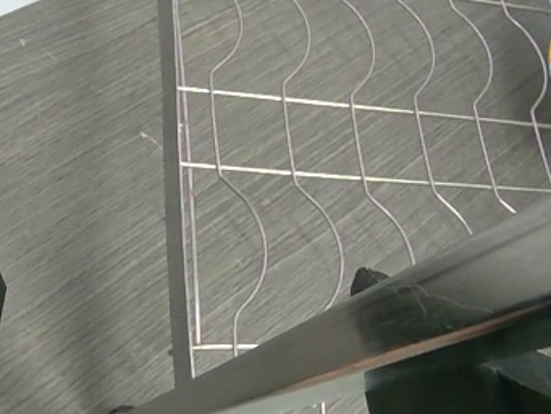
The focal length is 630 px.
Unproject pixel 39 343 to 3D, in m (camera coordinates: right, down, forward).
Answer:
(-0.108, 0.063, 0.279)

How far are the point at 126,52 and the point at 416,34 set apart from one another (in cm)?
19.7

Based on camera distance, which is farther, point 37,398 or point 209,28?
point 209,28

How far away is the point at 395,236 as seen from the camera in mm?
371

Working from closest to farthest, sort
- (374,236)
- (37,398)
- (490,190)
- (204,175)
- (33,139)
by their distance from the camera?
(37,398), (33,139), (204,175), (374,236), (490,190)

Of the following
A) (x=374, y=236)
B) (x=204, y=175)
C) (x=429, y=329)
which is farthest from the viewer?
(x=374, y=236)

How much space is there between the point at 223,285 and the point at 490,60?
0.253 metres

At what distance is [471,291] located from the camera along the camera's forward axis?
0.080 m

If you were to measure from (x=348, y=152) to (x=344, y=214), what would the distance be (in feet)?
0.129

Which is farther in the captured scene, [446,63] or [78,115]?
[446,63]

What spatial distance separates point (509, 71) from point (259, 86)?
0.185 m

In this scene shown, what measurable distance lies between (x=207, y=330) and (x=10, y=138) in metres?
0.140

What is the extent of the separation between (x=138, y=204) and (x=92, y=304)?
0.058 m

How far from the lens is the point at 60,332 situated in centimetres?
28.4

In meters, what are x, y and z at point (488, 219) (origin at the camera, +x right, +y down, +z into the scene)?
(0.126, 0.007, 0.400)

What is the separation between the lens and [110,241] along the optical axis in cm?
30.9

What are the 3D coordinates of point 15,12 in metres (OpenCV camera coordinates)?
(-0.145, -0.109, 0.335)

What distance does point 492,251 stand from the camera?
0.255ft

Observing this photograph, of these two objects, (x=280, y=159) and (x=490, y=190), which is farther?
(x=490, y=190)

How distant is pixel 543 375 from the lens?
88mm

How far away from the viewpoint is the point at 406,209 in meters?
0.381

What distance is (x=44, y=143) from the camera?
12.38 inches

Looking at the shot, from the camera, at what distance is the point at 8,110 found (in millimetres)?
313
